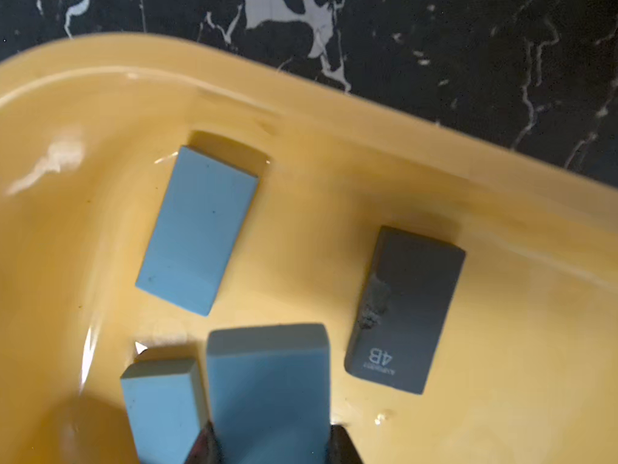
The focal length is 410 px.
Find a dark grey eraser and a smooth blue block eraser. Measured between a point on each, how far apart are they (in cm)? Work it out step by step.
Dark grey eraser: at (417, 264), depth: about 12.0 cm
Smooth blue block eraser: at (211, 188), depth: about 11.8 cm
Gap across the image: about 6.4 cm
Depth gap = 12.0 - 11.8 = 0.2 cm
Total distance = sqrt(gap across the image^2 + depth gap^2) = sqrt(6.4^2 + 0.2^2) = 6.4 cm
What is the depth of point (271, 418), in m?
0.081
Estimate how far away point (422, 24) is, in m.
0.118
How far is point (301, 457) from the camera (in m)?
0.083
